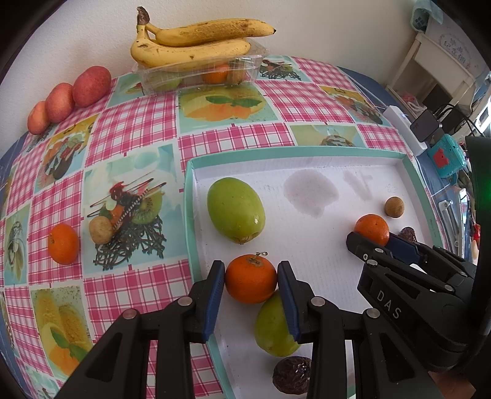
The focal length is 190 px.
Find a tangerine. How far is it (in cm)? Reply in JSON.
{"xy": [249, 275], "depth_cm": 10.9}
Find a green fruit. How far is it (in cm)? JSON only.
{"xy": [236, 209], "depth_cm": 12.2}
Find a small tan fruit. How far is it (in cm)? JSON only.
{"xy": [101, 230], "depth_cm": 12.0}
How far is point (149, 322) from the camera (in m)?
0.065
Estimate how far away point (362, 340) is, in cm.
5.5
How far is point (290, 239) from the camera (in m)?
0.155
